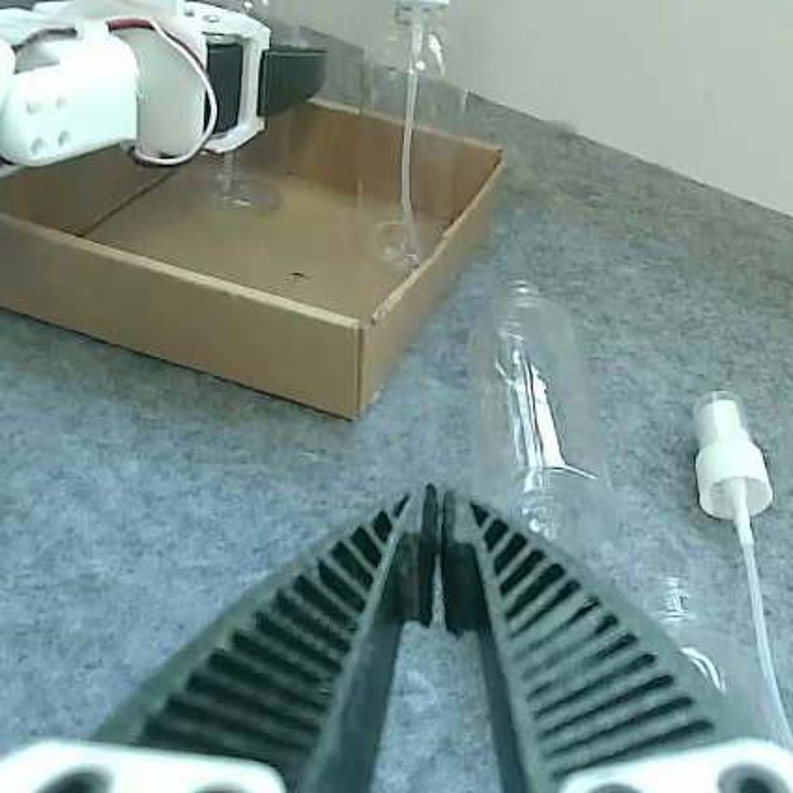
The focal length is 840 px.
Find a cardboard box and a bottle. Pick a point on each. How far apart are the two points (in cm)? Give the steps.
Cardboard box: at (131, 232), depth ≈ 35.4 cm
Bottle: at (410, 124), depth ≈ 32.1 cm
Difference across the image ≈ 12.5 cm
Depth difference = 35.4 − 32.1 = 3.3 cm
Total distance = √(difference across the image² + depth difference²) = √(12.5² + 3.3²) = 12.9 cm
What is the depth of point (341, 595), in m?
0.105
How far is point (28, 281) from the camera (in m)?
0.289
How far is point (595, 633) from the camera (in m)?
0.096
